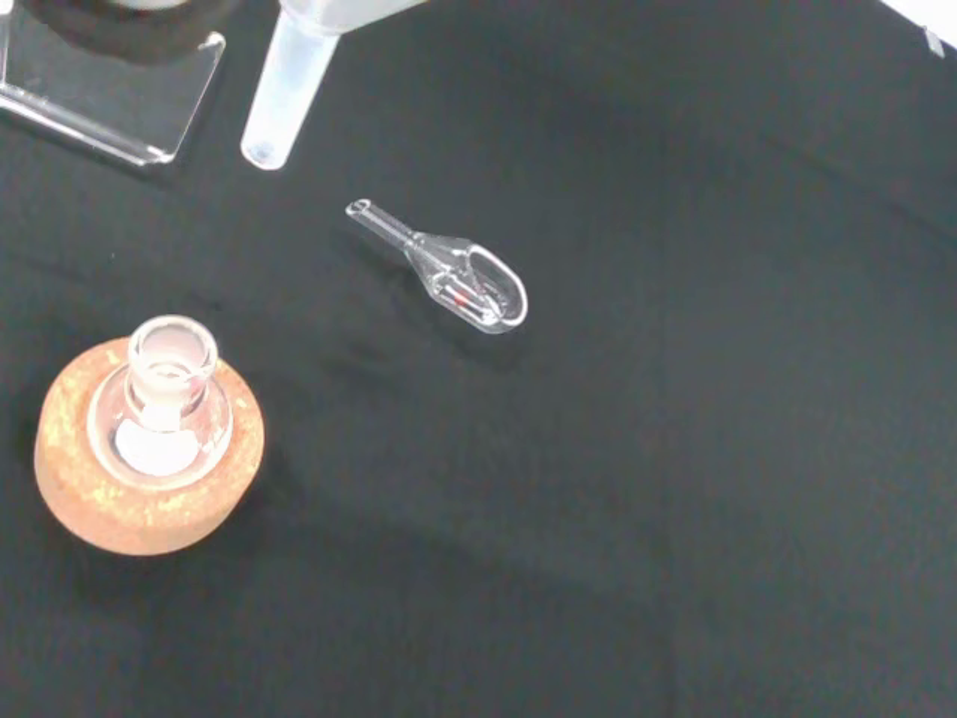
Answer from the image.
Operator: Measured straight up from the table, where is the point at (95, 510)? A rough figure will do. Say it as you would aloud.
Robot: Two centimetres
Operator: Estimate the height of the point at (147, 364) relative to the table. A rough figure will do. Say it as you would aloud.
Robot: Eight centimetres
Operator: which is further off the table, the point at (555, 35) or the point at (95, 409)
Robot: The point at (95, 409)
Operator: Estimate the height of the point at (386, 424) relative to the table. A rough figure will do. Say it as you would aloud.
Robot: Zero centimetres
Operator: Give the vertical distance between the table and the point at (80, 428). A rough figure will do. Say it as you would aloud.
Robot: Three centimetres
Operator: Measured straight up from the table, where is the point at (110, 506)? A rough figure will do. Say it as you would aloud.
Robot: Two centimetres
